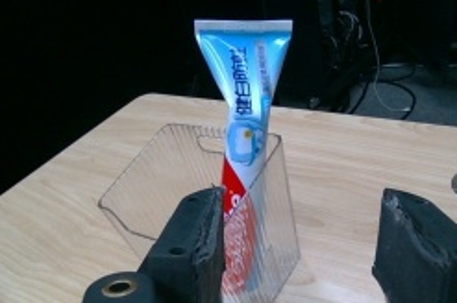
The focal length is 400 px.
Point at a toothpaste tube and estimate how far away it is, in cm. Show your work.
Location: (245, 45)
Endpoints: (243, 21), (243, 290)
Apparent size = 290 - 21 = 269 px
Actual size ≈ 16.8 cm
Depth = focal length * actual size / apparent size = 400 * 16.8 / 269 = 25.0 cm
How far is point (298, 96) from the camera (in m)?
1.642
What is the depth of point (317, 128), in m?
0.482
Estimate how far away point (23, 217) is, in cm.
48.5
